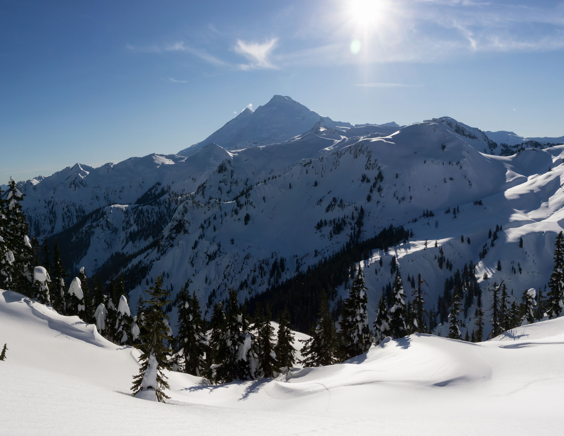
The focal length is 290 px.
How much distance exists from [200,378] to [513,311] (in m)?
62.6

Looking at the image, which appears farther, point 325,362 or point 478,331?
point 478,331

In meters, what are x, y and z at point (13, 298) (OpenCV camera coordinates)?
(-23.73, 7.10, 26.02)

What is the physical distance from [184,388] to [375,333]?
3250 cm

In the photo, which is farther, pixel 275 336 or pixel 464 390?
pixel 275 336

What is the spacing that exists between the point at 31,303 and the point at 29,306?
2.40 ft

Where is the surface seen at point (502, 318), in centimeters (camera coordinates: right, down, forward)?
(4303, 1970, 5762)

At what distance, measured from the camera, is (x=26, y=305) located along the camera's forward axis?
84.1 ft

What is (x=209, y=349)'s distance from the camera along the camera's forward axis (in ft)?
133

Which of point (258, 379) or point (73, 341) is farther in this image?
point (258, 379)

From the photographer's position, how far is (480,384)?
12.3m

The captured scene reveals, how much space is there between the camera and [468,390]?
12.0 m

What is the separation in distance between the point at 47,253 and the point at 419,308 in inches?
2225

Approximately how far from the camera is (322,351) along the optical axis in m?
38.4

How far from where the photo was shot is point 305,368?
32531 millimetres

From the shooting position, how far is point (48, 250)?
40.5m

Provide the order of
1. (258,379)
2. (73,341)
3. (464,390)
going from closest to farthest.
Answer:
1. (464,390)
2. (73,341)
3. (258,379)

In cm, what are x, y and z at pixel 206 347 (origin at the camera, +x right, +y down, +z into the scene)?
(-1009, 1725, 3931)

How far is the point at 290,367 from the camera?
38344mm

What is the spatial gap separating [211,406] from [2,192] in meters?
49.3

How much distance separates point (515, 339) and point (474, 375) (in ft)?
41.7

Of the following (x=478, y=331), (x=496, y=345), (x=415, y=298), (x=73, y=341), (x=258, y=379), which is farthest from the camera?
(x=478, y=331)

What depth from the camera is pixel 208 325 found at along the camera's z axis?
43.3 metres
